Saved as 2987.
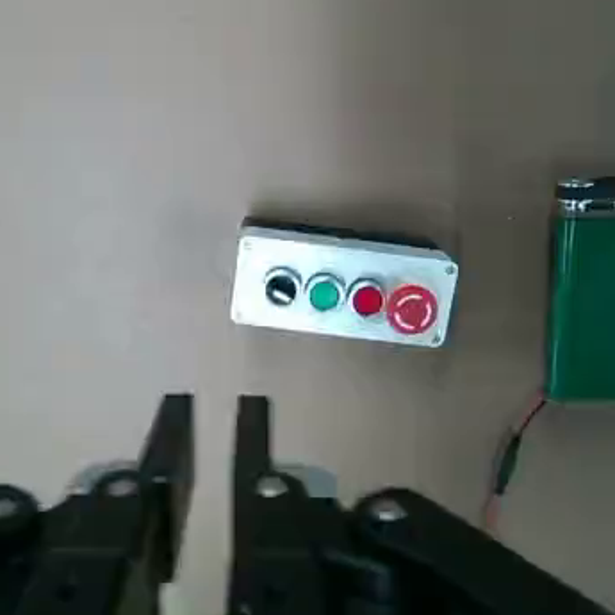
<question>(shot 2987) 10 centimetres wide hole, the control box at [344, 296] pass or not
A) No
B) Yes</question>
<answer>B</answer>
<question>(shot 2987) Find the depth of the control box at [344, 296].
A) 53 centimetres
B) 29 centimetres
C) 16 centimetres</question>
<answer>A</answer>
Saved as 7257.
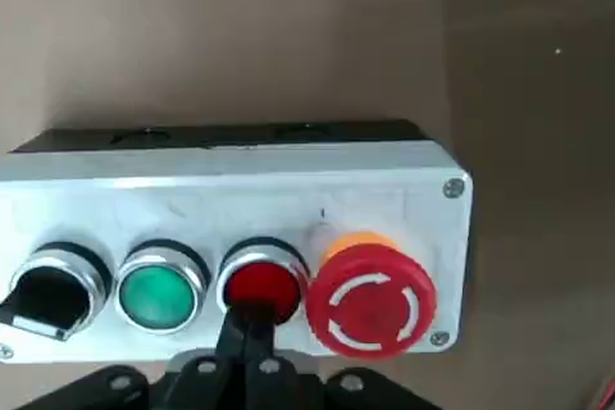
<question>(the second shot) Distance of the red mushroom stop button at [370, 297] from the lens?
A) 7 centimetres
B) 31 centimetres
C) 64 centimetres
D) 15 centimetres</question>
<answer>D</answer>
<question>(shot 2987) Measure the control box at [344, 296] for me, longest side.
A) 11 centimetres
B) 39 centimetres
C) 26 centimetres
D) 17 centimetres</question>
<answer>D</answer>
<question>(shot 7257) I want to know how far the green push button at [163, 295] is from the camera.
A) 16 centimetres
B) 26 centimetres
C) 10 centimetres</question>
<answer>A</answer>
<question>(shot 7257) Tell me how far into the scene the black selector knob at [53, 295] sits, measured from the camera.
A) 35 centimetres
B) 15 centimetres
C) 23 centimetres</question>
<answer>B</answer>
